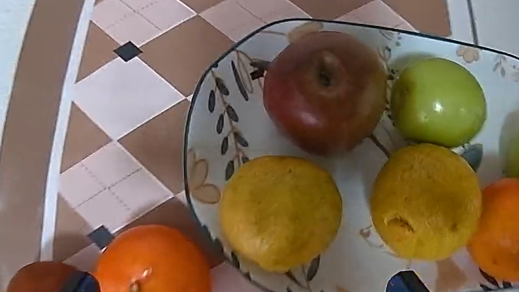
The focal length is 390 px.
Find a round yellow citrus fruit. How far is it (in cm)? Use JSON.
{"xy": [282, 205], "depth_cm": 16.4}
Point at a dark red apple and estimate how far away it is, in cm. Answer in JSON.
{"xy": [324, 85], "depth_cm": 17.0}
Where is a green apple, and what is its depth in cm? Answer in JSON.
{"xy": [439, 103], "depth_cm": 17.9}
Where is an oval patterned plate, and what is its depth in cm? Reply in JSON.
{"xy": [229, 128], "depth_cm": 21.8}
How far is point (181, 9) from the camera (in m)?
0.24
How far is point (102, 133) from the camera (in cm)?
23.1
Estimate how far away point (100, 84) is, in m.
0.23
